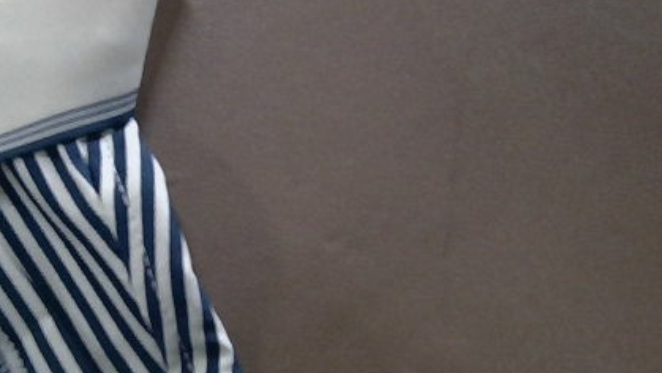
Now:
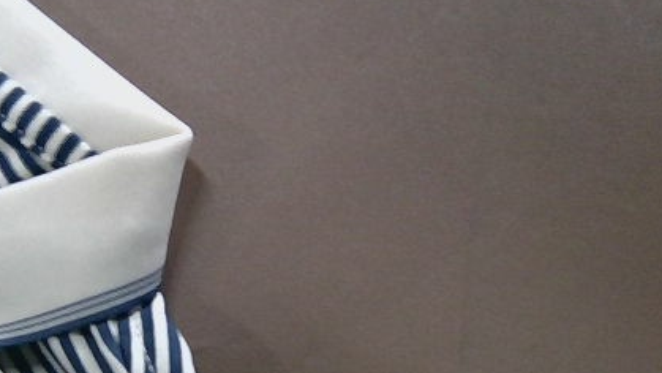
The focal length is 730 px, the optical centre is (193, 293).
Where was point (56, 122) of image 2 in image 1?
out of view
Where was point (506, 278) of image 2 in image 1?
[502, 109]
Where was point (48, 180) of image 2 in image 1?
out of view
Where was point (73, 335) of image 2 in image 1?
[39, 157]
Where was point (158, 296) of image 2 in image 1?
[132, 121]
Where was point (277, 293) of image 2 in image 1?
[258, 123]
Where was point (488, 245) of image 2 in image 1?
[485, 75]
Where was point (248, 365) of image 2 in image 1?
[225, 198]
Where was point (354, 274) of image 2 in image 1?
[341, 103]
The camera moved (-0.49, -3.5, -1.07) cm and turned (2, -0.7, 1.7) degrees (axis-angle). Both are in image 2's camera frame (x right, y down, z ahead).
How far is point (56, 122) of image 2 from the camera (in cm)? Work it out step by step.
Same point in image 1: out of view, so can't triangulate
Estimated depth: about 18.7 cm
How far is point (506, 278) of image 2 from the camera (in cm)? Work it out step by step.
Same point in image 1: (502, 109)
Lens distortion: small
Without the rotation = (502, 109) rotated by (-2, 0.7, -1.7) degrees = (505, 126)
Shift in y = 126 - 278 = -152 px
Pixels from centre = 126 - 293 = -167 px
Depth = (focal length * move down - pixels from centre * move ahead) / shift = (730 * (-3.5) - (-167) * (-1.07)) / (-152) = (-2555 - 178.69) / (-152) = -2733.69 / (-152) = 18.0 cm
